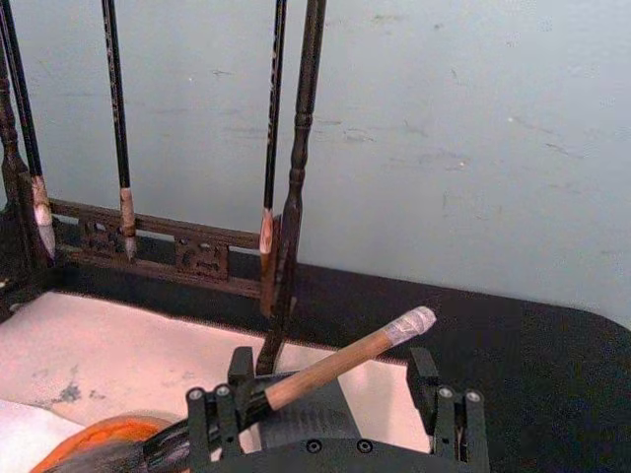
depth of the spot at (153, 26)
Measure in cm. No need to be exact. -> Close to 42 centimetres.
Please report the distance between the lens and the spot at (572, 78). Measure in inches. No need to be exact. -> Maybe 15 inches.
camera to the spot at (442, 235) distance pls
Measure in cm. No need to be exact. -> Its depth is about 47 centimetres.
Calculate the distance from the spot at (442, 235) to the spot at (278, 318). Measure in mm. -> It comes to 244 millimetres.
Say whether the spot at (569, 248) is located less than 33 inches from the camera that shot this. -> yes
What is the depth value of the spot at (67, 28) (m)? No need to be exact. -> It's roughly 0.44 metres from the lens.
